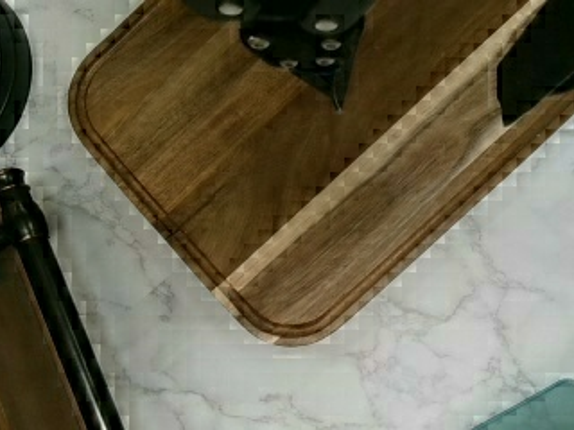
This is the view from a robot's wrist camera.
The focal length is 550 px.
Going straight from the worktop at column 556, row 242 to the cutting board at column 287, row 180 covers 21.5 centimetres.
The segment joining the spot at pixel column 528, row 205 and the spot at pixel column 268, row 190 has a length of 20.5 centimetres.
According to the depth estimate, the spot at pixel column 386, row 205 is 42.7 centimetres from the camera.
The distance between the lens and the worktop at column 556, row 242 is 42.0 centimetres.
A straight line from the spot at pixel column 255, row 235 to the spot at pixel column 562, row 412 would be 25.2 centimetres long.
